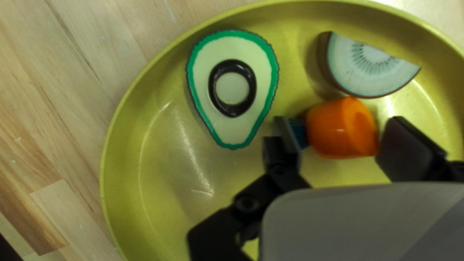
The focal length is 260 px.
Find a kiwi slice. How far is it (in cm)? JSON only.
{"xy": [370, 72], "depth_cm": 13.2}
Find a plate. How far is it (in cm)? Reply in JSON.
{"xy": [160, 193], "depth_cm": 19.0}
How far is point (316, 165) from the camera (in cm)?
17.6
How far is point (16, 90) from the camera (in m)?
0.174
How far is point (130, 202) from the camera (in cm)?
18.5
